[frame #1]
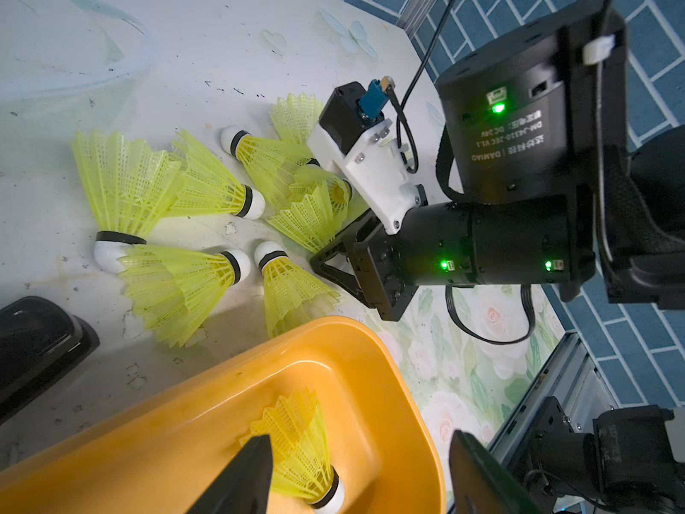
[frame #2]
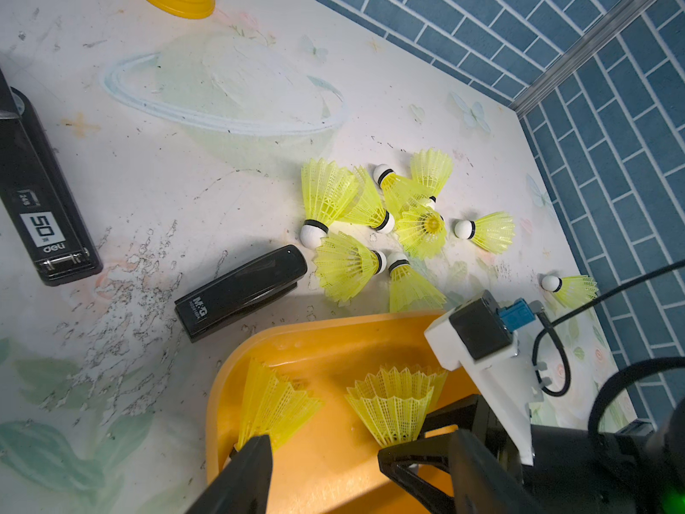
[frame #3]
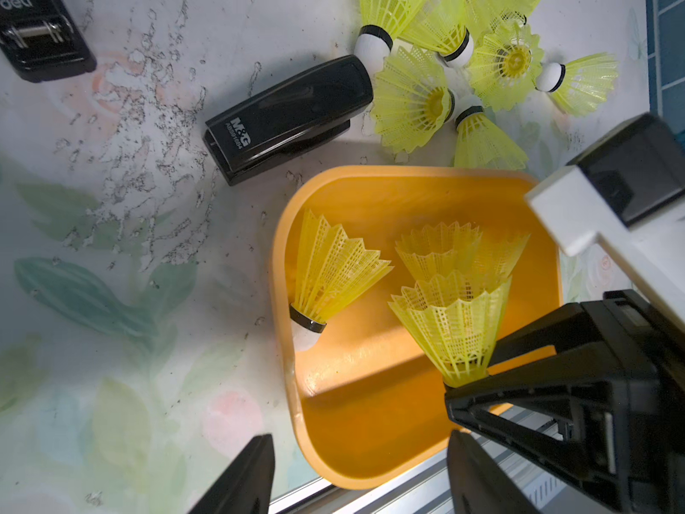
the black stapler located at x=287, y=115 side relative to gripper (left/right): left
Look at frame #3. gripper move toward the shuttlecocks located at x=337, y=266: left by 1.3 cm, then up by 1.7 cm, then forward by 8.7 cm
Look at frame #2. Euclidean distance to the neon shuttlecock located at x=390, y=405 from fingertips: 15.2 cm
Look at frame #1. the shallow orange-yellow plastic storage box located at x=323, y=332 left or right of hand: left
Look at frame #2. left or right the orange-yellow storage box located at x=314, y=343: left
